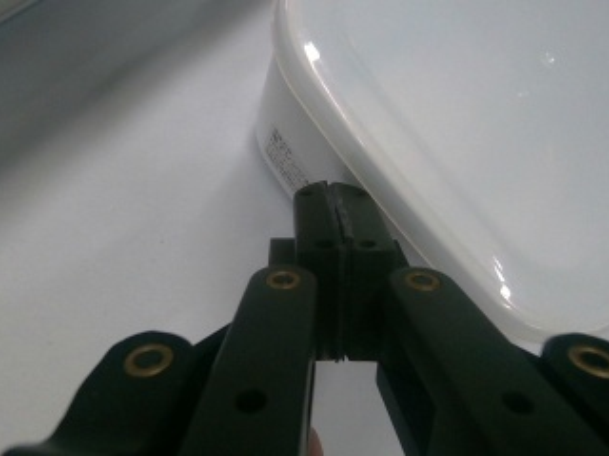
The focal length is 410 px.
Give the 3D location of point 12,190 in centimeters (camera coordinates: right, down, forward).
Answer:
(-9.0, -1.1, 12.5)

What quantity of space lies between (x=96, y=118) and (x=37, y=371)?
81 millimetres

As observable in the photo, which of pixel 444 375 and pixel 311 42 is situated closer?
pixel 444 375

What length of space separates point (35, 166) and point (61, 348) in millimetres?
57

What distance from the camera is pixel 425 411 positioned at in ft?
0.213

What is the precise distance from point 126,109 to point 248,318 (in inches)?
4.14

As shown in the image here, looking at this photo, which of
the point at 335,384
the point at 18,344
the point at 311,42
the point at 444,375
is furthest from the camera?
the point at 335,384

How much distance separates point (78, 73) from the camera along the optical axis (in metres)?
0.139

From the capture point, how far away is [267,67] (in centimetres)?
16.0

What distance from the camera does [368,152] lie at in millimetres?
104

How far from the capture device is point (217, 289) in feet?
0.443

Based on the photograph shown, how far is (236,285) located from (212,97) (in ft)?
0.227

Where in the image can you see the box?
[507, 143]

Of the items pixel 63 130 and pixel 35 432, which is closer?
pixel 35 432

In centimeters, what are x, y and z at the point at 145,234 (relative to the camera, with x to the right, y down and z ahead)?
(-5.1, 0.2, 13.3)

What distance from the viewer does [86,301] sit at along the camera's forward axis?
123 mm

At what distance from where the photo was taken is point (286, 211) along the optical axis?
148 millimetres

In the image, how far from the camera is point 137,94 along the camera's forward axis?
0.143 meters
